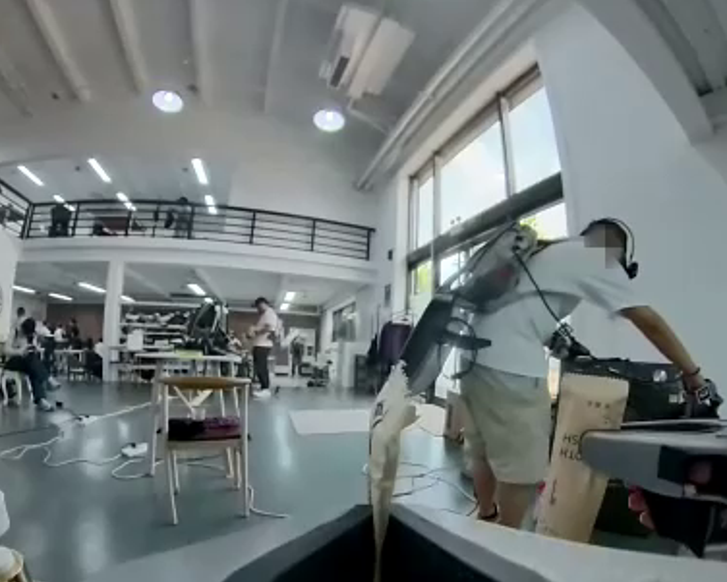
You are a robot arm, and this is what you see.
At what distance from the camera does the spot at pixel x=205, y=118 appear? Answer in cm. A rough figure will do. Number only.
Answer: 533
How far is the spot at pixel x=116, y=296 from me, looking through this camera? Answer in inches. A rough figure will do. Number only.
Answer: 177
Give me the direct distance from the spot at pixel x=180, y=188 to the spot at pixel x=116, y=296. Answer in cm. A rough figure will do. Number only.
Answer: 245
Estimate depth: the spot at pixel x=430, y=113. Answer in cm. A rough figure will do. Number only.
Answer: 433
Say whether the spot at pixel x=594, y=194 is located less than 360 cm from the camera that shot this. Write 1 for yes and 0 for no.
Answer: 1
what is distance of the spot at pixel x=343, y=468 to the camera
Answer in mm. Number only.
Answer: 1711
